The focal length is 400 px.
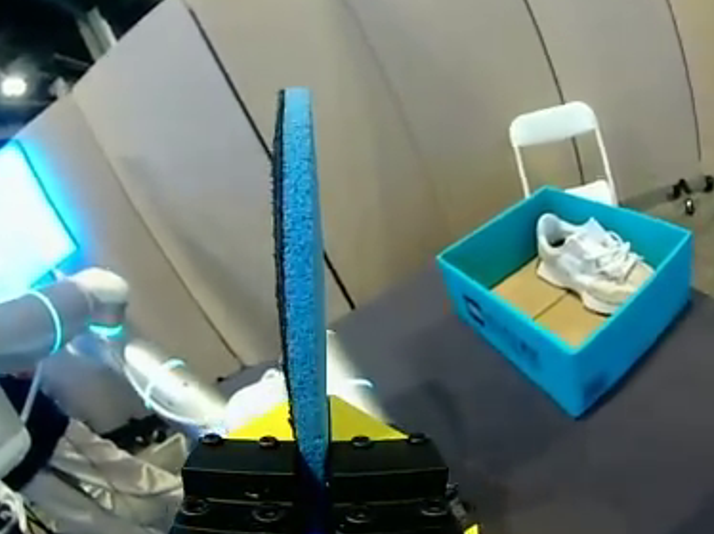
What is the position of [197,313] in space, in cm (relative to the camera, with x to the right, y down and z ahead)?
(-85.5, 25.9, 204.3)

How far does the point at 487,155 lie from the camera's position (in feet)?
6.131

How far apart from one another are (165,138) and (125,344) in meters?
1.251

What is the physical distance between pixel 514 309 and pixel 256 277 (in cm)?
150.4

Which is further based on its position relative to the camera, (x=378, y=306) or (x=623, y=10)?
(x=623, y=10)

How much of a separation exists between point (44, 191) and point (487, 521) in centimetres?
207.7

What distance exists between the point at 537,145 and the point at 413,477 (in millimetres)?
2036

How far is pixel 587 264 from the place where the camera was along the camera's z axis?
0.607 meters

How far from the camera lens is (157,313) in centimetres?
194.4

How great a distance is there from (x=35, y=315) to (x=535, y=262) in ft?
2.970

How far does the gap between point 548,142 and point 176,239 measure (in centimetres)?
183.3

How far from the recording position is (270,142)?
1523 mm

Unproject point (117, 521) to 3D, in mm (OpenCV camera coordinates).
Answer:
(-875, 994, 1101)

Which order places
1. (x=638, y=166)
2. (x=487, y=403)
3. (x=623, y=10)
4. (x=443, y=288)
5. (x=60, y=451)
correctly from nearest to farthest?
(x=487, y=403) < (x=443, y=288) < (x=60, y=451) < (x=623, y=10) < (x=638, y=166)

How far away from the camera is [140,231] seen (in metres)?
1.807

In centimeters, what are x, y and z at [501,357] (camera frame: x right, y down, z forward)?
(25.2, 15.8, 65.7)

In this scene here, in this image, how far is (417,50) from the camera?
5.388 ft

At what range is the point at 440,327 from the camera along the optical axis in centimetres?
79.9

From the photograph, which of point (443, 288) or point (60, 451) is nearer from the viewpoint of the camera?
point (443, 288)

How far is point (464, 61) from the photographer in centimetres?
165.4

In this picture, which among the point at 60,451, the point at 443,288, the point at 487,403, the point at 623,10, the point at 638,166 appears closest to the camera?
the point at 487,403

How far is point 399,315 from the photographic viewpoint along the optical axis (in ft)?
2.923
